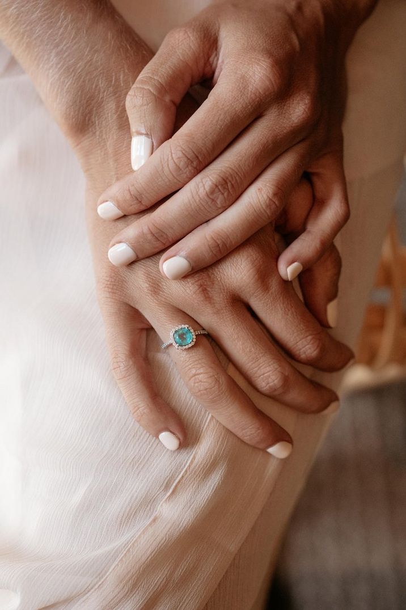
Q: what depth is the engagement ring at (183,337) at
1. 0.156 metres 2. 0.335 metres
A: 2
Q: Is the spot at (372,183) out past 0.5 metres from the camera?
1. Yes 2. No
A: 2
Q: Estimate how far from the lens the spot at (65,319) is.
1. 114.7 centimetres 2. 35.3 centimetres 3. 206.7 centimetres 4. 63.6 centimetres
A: 2
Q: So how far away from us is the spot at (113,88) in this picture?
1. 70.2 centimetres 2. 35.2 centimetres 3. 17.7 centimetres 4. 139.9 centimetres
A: 2
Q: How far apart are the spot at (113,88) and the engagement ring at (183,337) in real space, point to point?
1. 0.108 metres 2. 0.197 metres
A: 1
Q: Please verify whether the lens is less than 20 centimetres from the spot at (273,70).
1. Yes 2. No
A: 2
